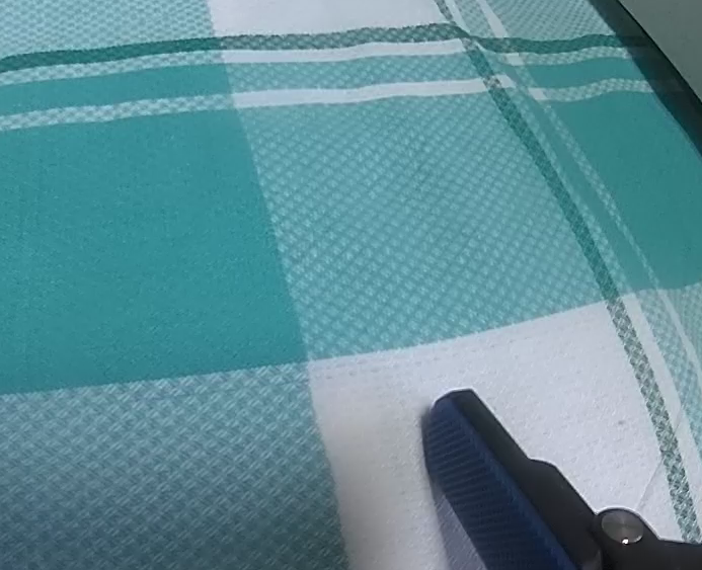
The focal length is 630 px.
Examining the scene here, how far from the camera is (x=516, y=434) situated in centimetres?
12.2

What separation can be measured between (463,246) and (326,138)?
0.04 meters

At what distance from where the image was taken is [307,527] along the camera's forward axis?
0.338ft

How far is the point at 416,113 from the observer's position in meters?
0.16

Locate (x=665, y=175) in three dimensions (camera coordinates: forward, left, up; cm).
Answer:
(17.7, -10.1, 3.0)

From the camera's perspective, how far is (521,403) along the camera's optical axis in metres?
0.13

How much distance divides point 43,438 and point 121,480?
0.02 m

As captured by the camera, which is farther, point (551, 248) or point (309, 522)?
point (551, 248)

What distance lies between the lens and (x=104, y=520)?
3.71 inches

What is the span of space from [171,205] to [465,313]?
68 millimetres

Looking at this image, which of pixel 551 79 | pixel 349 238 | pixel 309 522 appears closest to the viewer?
pixel 309 522

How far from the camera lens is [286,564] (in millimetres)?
99

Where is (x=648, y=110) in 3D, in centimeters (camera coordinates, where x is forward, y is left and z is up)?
(19.3, -10.7, 5.4)

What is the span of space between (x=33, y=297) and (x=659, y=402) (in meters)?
0.14

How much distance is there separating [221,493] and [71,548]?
2.7 centimetres

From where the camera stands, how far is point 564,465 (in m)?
0.12

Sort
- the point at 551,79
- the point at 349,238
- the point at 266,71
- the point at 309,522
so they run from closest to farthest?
the point at 309,522
the point at 349,238
the point at 266,71
the point at 551,79

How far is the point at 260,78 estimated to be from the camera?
15.6 centimetres

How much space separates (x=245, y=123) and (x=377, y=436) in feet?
0.26

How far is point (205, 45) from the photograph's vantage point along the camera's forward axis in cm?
15.8

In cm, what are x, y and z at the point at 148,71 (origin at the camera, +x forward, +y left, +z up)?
(14.8, 5.1, 5.5)

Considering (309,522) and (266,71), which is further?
(266,71)

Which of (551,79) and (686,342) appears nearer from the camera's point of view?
(686,342)
